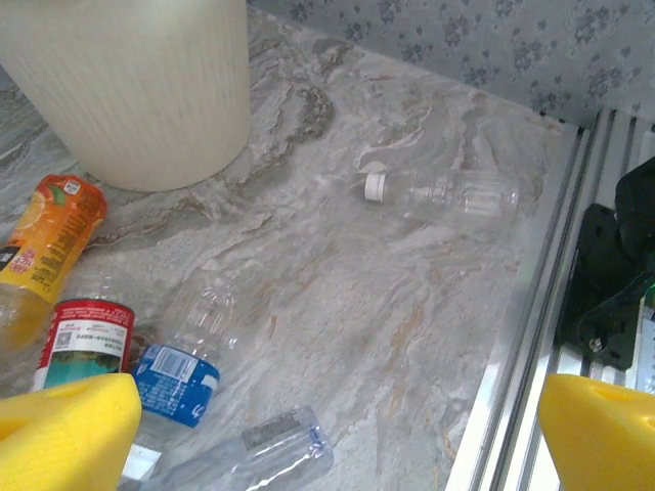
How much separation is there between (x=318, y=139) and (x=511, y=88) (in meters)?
0.357

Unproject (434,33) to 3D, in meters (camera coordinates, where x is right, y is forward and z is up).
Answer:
(0.167, 0.651, 0.348)

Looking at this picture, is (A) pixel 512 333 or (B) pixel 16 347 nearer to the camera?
(B) pixel 16 347

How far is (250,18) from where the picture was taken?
0.669 m

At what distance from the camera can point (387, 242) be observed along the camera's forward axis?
44.4 cm

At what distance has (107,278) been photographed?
0.400 meters

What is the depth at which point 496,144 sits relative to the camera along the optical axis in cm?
54.1

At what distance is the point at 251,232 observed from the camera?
0.440 metres

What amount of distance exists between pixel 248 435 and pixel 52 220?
0.265 meters

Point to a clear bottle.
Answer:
(440, 192)

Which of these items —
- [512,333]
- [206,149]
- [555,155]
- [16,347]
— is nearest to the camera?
[16,347]

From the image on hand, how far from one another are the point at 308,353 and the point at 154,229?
0.711 feet

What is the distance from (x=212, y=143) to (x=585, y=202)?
1.501ft

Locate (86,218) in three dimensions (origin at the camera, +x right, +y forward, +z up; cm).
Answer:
(-24.2, 39.2, 2.7)

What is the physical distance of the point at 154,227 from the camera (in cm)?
43.6

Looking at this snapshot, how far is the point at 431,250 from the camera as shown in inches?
17.44

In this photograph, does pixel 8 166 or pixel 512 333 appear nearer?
pixel 512 333

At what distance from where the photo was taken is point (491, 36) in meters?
0.610
